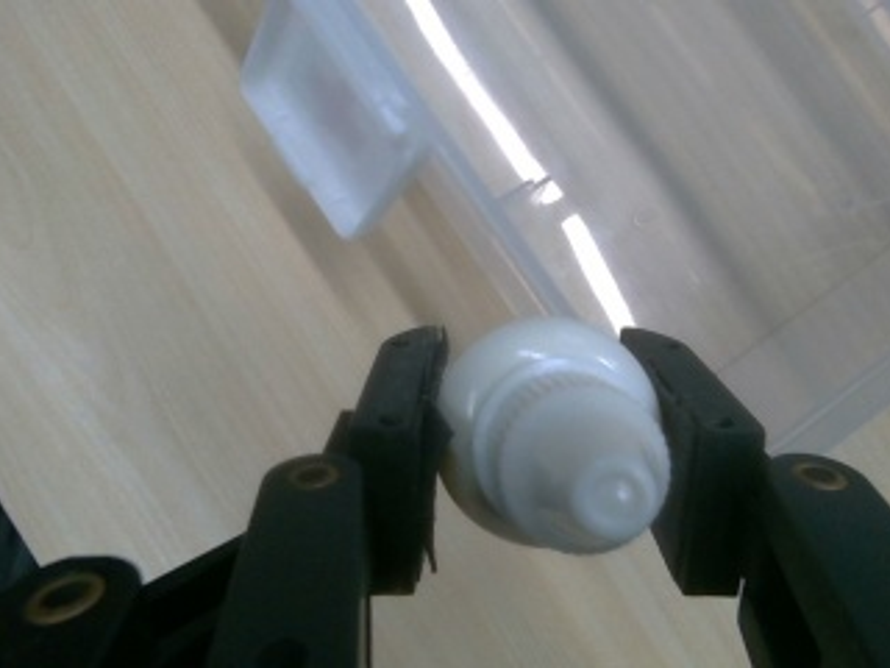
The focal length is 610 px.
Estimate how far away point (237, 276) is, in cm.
25.0
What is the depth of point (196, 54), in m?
0.255
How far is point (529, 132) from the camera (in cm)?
25.8
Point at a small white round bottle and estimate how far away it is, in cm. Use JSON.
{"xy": [552, 430], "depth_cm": 7.0}
